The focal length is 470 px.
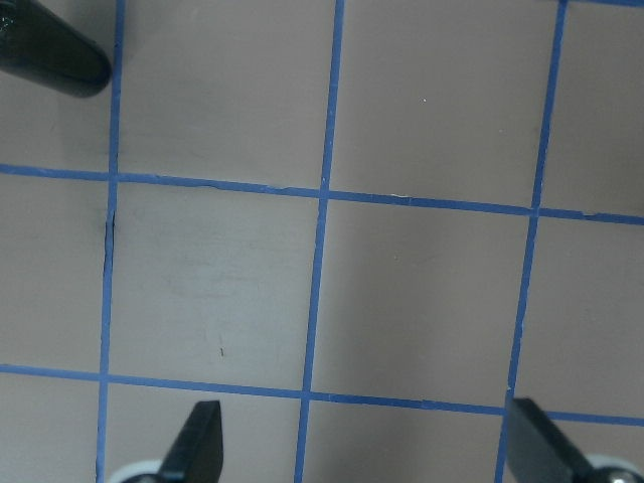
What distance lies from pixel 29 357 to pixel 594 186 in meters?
0.684

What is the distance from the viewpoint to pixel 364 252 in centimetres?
53.4

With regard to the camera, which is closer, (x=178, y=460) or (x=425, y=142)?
(x=178, y=460)

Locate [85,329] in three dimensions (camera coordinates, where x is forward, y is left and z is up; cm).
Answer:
(54.6, 28.3, -10.4)

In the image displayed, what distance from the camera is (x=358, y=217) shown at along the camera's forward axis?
1.740 feet

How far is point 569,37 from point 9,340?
0.727 meters

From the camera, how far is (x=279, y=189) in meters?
0.528

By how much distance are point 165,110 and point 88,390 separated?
13.49 inches

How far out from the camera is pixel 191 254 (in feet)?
1.760

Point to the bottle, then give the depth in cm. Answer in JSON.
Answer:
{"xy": [51, 55], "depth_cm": 41.2}

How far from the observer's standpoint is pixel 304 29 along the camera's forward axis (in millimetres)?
511

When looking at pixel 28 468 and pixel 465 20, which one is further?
pixel 28 468

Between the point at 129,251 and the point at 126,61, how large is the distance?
0.694 ft

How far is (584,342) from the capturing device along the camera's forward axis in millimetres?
542

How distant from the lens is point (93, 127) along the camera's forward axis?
1.716ft

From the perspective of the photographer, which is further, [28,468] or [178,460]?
[28,468]

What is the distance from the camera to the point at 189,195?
0.530m

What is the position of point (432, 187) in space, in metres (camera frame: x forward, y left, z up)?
(0.526, -0.120, 0.060)
